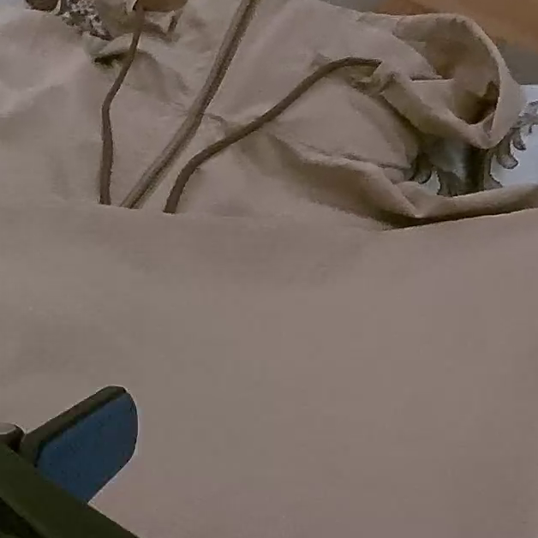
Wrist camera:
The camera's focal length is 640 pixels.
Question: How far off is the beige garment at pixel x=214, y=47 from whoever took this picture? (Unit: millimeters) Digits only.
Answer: 383

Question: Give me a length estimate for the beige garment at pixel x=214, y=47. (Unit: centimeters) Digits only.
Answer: 25.1

